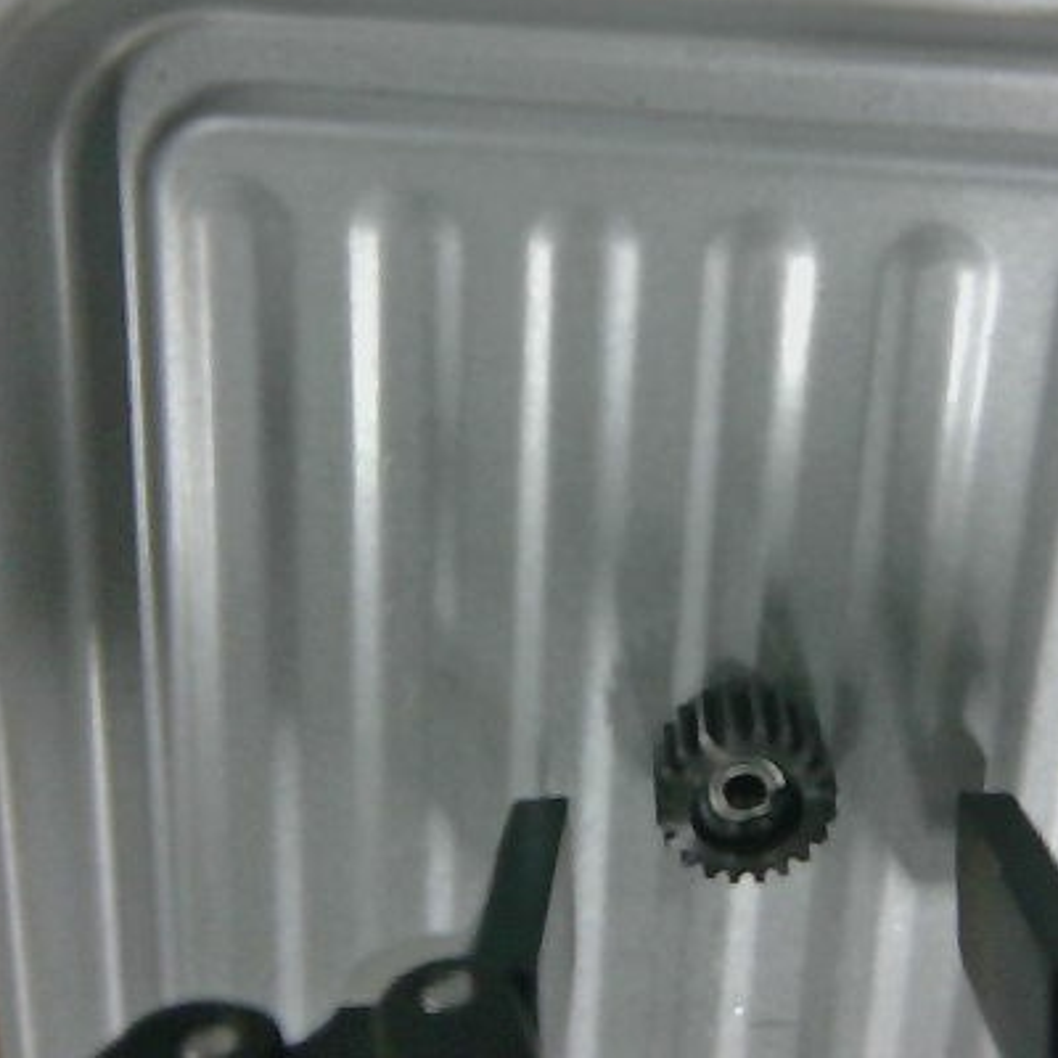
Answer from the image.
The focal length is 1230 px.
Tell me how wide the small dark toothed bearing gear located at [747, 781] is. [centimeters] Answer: Just about 2.1 centimeters.
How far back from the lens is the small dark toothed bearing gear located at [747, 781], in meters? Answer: Depth: 0.148 meters.
